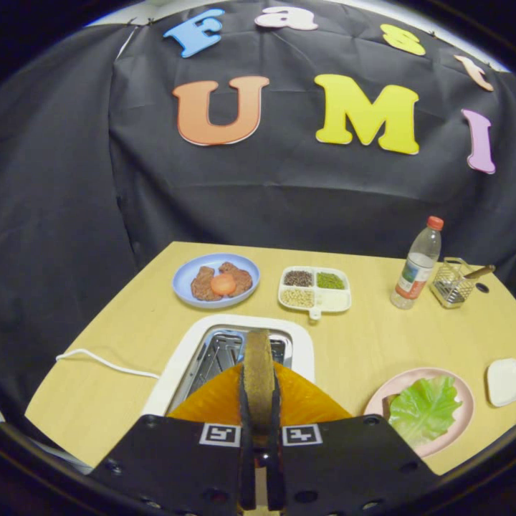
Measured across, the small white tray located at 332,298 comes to 15.6 cm.
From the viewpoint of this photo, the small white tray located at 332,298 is 46.1 cm away.
